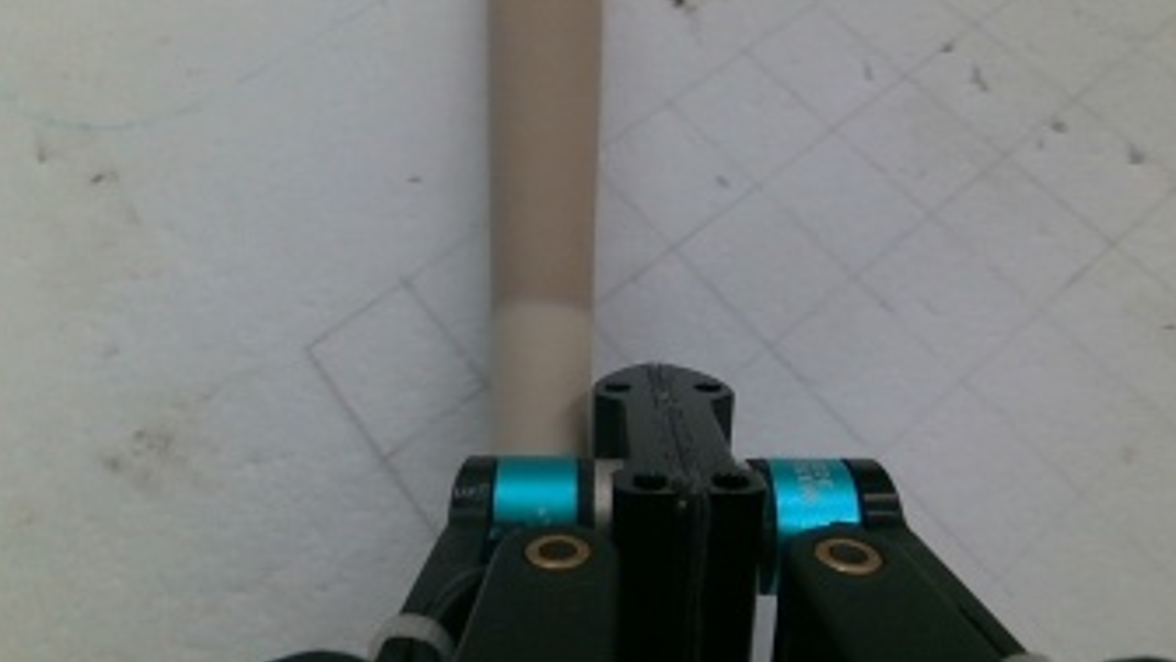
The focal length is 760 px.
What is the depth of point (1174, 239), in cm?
12.9
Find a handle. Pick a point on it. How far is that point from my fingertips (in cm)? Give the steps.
Where the fingertips would meet: at (646, 446), depth ≈ 11.4 cm
Handle: at (540, 187), depth ≈ 13.2 cm
Ahead = object depth - fingertip depth = 13.2 - 11.4 = 1.8 cm
Right of the fingertips ≈ -1.7 cm
Down from the fingertips ≈ -4.3 cm
Straight-line distance = √(ahead² + right² + down²) = √(1.8² + (-1.7)² + (-4.3)²) = 5.0 cm
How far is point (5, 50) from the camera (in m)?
0.149
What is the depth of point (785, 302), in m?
0.126
